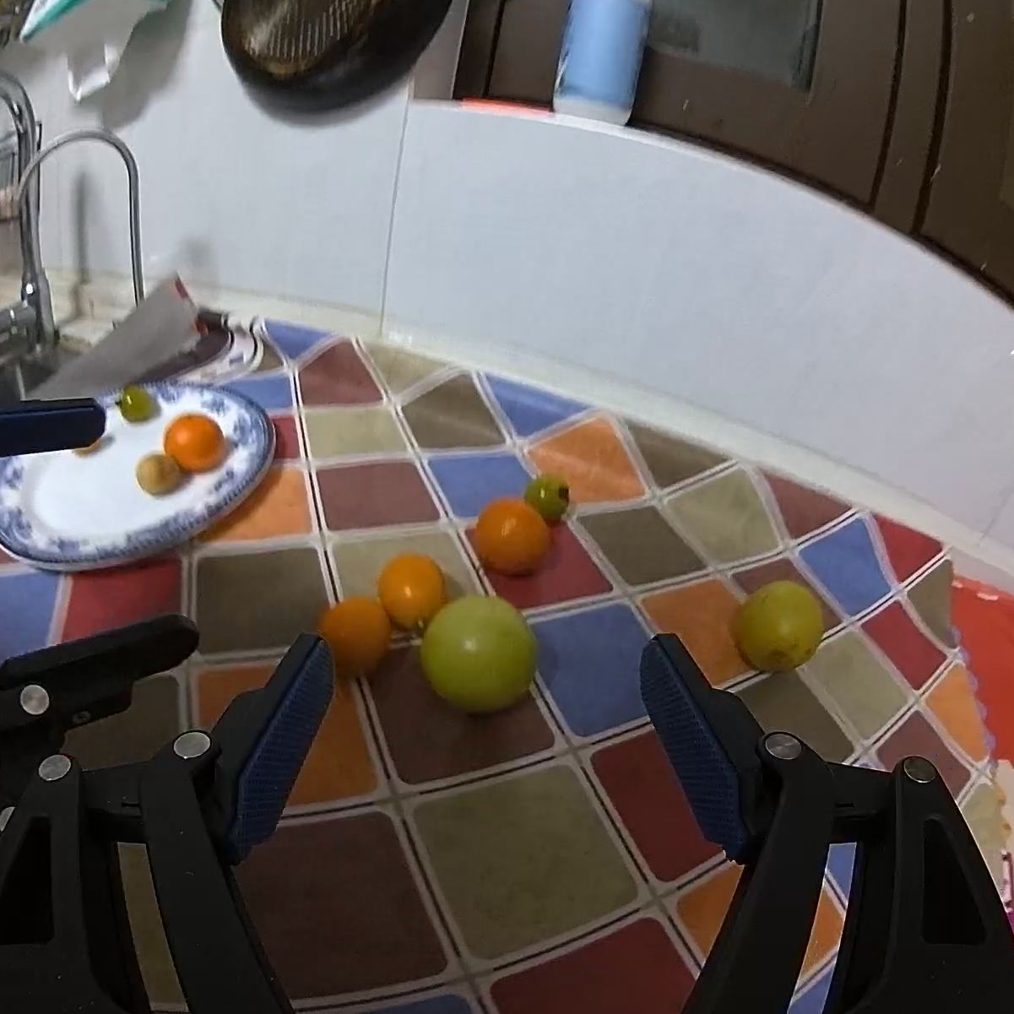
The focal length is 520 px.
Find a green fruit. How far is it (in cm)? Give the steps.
Location: (477, 653)
Endpoints: (478, 596), (478, 713)
Size in pixels = 713 − 596 = 117 px
Actual size ≈ 4.6 cm
Distance = focal length × actual size ÷ size in pixels = 520 × 4.6 ÷ 117 = 20.4 cm
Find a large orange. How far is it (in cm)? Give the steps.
Location: (510, 539)
Endpoints: (477, 520), (546, 554)
Size in pixels = √((546 − 477)² + (554 − 520)²) = 77 px
Actual size ≈ 3.9 cm
Distance = focal length × actual size ÷ size in pixels = 520 × 3.9 ÷ 77 = 26.3 cm
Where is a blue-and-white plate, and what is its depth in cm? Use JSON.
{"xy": [68, 512], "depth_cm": 24.1}
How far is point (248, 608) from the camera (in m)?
0.225
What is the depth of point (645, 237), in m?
0.310
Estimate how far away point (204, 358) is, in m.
0.427
